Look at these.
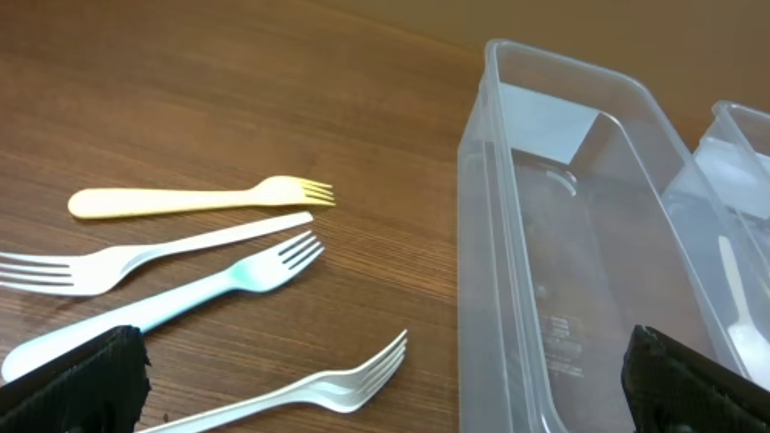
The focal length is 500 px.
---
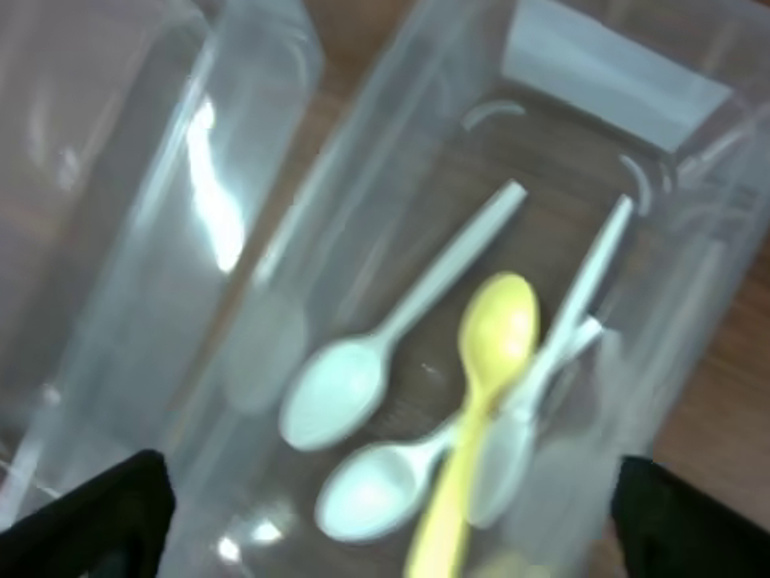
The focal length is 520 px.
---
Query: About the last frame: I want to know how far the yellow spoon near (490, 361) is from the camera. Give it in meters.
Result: 0.243m
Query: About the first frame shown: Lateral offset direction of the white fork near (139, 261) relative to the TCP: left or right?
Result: Left
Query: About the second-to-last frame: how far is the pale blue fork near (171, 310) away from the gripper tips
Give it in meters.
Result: 0.195m
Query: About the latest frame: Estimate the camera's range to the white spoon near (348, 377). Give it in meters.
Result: 0.252m
